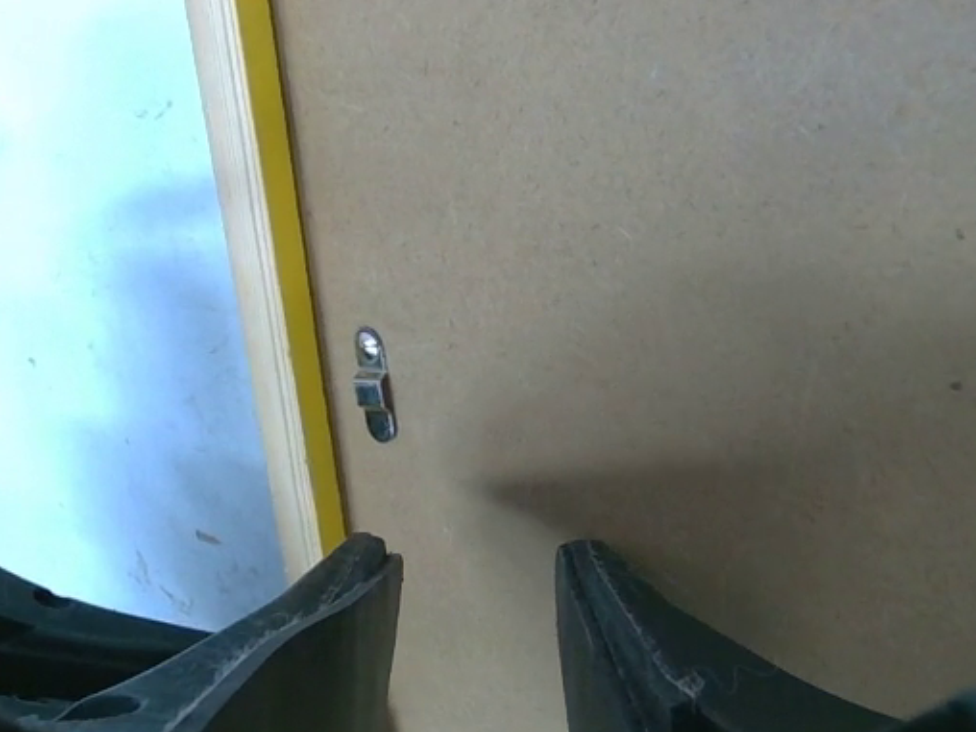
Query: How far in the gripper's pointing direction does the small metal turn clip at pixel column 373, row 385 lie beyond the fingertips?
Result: 1.6 inches
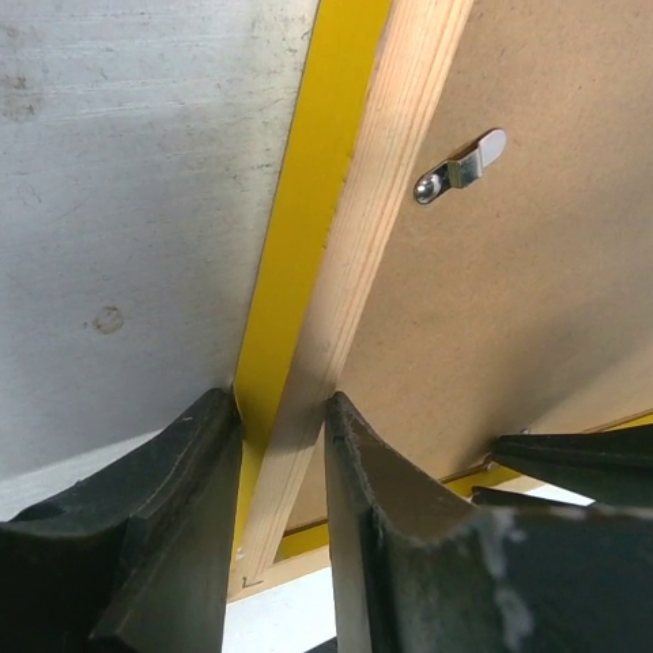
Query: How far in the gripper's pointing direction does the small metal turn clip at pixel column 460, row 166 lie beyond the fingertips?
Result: 1.1 inches
